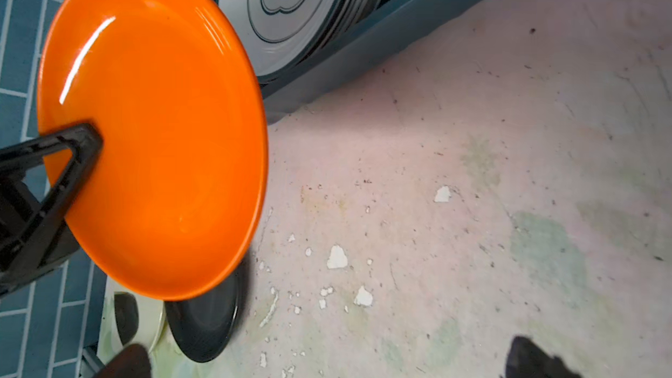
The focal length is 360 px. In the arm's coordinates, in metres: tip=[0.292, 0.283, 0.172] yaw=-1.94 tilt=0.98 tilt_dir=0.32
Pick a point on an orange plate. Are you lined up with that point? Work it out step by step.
Orange plate: pixel (145, 69)
Spot straight below the gripper: (508, 293)
Gap right in the picture ≈ -0.105 m
Gap up in the picture ≈ 0.104 m
Picture right, in the arm's axes = (cos(yaw), sin(yaw)) = (cos(-1.94), sin(-1.94)) = (-0.361, -0.933)
Picture up, in the arm's axes = (-sin(yaw), cos(yaw)) = (0.933, -0.361)
Move = gap right · picture right + gap up · picture up = -0.105 · (-0.361, -0.933) + 0.104 · (0.933, -0.361) = (0.135, 0.060) m
Goal = tip + move = (0.292, 0.283) + (0.135, 0.060) = (0.427, 0.343) m
Distance to move = √(0.135² + 0.060²) = 0.148 m
Lined up (within 0.02 m)? 0.148 ≥ 0.02, so no
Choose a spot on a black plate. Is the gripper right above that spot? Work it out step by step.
Black plate: pixel (203, 318)
Spot straight below the gripper: (508, 293)
Gap right in the picture ≈ -0.307 m
Gap up in the picture ≈ -0.049 m
Picture right, in the arm's axes = (cos(yaw), sin(yaw)) = (cos(-1.94), sin(-1.94)) = (-0.361, -0.933)
Picture up, in the arm's axes = (-sin(yaw), cos(yaw)) = (0.933, -0.361)
Move = gap right · picture right + gap up · picture up = -0.307 · (-0.361, -0.933) + (-0.049) · (0.933, -0.361) = (0.065, 0.304) m
Goal = tip + move = (0.292, 0.283) + (0.065, 0.304) = (0.357, 0.587) m
Distance to move = √(0.065² + 0.304²) = 0.311 m
Lined up (within 0.02 m)? 0.311 ≥ 0.02, so no
